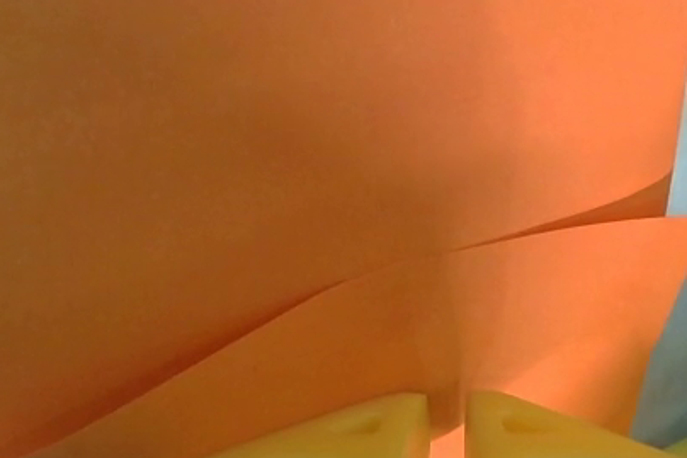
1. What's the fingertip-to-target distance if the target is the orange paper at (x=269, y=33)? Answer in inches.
The distance from the fingertips to the orange paper at (x=269, y=33) is 2.4 inches.
